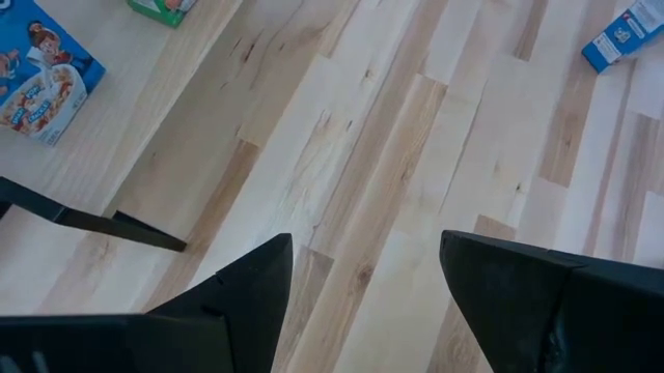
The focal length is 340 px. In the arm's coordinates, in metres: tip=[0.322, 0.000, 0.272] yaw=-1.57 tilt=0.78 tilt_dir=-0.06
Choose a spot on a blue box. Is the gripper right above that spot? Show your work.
Blue box: at (52, 73)
Where the gripper would land: (332, 313)
Error right in the image ≈ -0.189 m
Error up in the image ≈ 0.130 m
Image right, in the arm's axes = (cos(yaw), sin(yaw)) = (cos(-1.57), sin(-1.57)) = (0.001, -1.000)
Image up, in the arm's axes = (-sin(yaw), cos(yaw)) = (1.000, 0.001)
Move = error right × image right + error up × image up = -0.189 × (0.001, -1.000) + 0.130 × (1.000, 0.001) = (0.130, 0.189) m
Target = tip + move = (0.322, 0.000) + (0.130, 0.189) = (0.452, 0.189) m
Length of the move = √(0.130² + 0.189²) = 0.229 m
Lined up (within 0.02 m)? 0.229 ≥ 0.02, so no
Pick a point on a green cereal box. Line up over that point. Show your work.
Green cereal box: at (173, 15)
Where the gripper would land: (332, 313)
Error right in the image ≈ -0.131 m
Error up in the image ≈ 0.203 m
Image right, in the arm's axes = (cos(yaw), sin(yaw)) = (cos(-1.57), sin(-1.57)) = (0.001, -1.000)
Image up, in the arm's axes = (-sin(yaw), cos(yaw)) = (1.000, 0.001)
Move = error right × image right + error up × image up = -0.131 × (0.001, -1.000) + 0.203 × (1.000, 0.001) = (0.203, 0.131) m
Target = tip + move = (0.322, 0.000) + (0.203, 0.131) = (0.525, 0.131) m
Length of the move = √(0.203² + 0.131²) = 0.242 m
Lined up before moving (within 0.02 m)? 0.242 ≥ 0.02, so no
